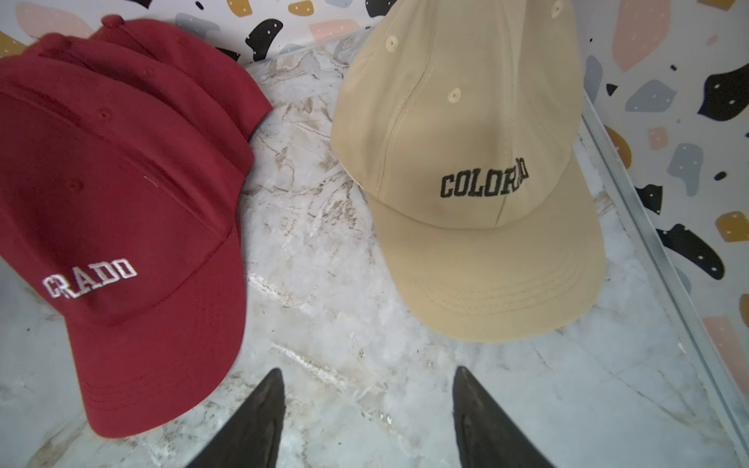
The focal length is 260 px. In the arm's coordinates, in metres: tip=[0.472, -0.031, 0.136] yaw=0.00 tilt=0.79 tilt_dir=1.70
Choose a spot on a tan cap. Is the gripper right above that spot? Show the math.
Tan cap: pixel (458, 108)
Where the gripper would land: (389, 352)
Gap right in the picture ≈ 0.052 m
Gap up in the picture ≈ 0.144 m
Picture right, in the arm's axes = (cos(yaw), sin(yaw)) = (cos(0.00), sin(0.00)) = (1.000, 0.000)
Picture up, in the arm's axes = (-sin(yaw), cos(yaw)) = (0.000, 1.000)
Move = gap right * picture right + gap up * picture up = 0.052 * (1.000, 0.000) + 0.144 * (0.000, 1.000) = (0.052, 0.144) m
Goal = tip + move = (0.472, -0.031) + (0.052, 0.144) = (0.524, 0.113) m
Distance to move = sqrt(0.052^2 + 0.144^2) = 0.153 m
Lined up (within 0.02 m)? 0.153 >= 0.02, so no
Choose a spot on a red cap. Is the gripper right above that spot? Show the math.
Red cap: pixel (121, 187)
Where the gripper would land: (389, 352)
Gap right in the picture ≈ -0.176 m
Gap up in the picture ≈ 0.099 m
Picture right, in the arm's axes = (cos(yaw), sin(yaw)) = (cos(0.00), sin(0.00)) = (1.000, 0.000)
Picture up, in the arm's axes = (-sin(yaw), cos(yaw)) = (0.000, 1.000)
Move = gap right * picture right + gap up * picture up = -0.176 * (1.000, 0.000) + 0.099 * (0.000, 1.000) = (-0.176, 0.099) m
Goal = tip + move = (0.472, -0.031) + (-0.176, 0.099) = (0.296, 0.068) m
Distance to move = sqrt((-0.176)^2 + 0.099^2) = 0.202 m
Lined up (within 0.02 m)? 0.202 >= 0.02, so no
